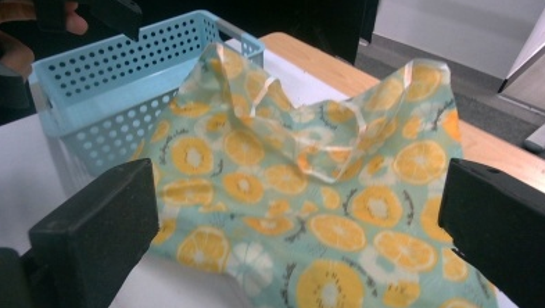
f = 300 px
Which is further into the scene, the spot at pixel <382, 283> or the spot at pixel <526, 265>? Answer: The spot at pixel <382, 283>.
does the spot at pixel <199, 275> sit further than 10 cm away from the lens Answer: Yes.
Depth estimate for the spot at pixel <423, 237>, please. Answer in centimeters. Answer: 27 cm.
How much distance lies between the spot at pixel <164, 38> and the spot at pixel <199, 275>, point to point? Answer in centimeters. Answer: 42 cm.
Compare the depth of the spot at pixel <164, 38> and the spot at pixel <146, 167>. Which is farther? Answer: The spot at pixel <164, 38>.
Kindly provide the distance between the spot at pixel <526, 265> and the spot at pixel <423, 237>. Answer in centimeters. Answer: 22 cm.
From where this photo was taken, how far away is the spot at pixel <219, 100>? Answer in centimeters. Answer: 36 cm.
